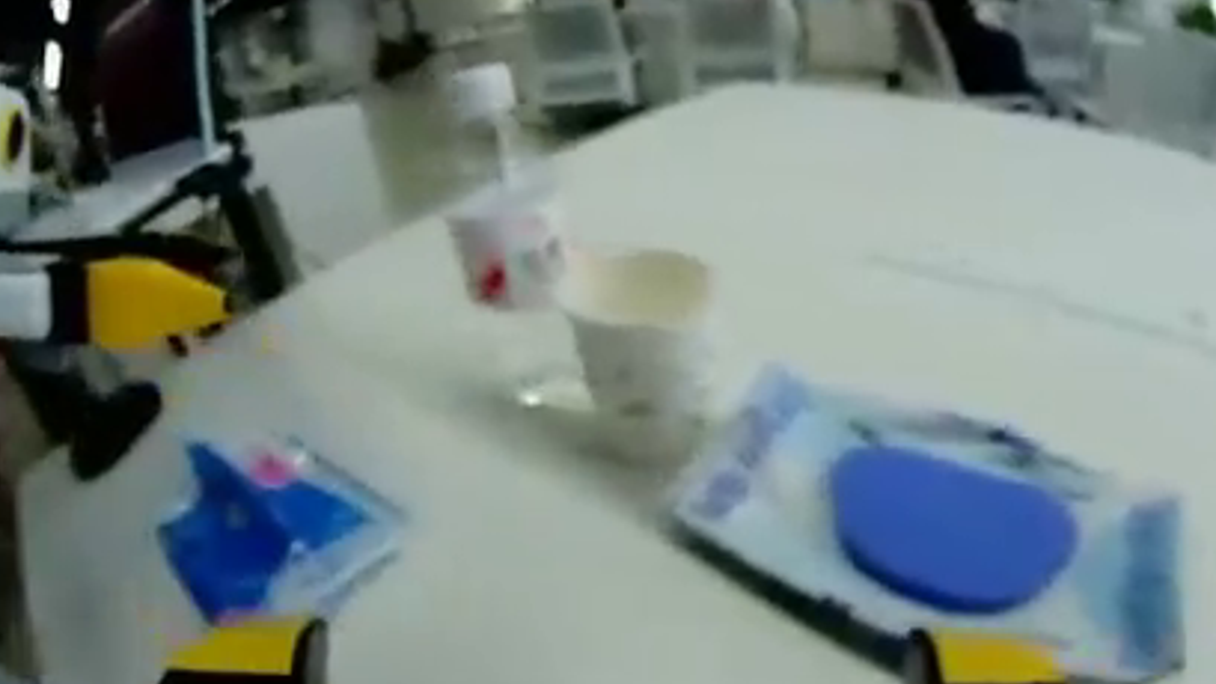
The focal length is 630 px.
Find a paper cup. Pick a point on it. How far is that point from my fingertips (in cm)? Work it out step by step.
Where the fingertips would meet: pixel (659, 611), depth ~ 12.8 cm
Paper cup: pixel (631, 304), depth ~ 28.7 cm
Ahead = object depth - fingertip depth = 28.7 - 12.8 = 15.9 cm
Right of the fingertips ~ 0.0 cm
Down from the fingertips ~ -7.8 cm
Total distance = sqrt(ahead**2 + right**2 + down**2) = sqrt(15.9**2 + 0.0**2 + (-7.8)**2) = 17.7 cm
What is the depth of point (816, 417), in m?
0.28
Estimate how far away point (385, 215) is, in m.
1.99
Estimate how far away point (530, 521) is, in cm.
27.4
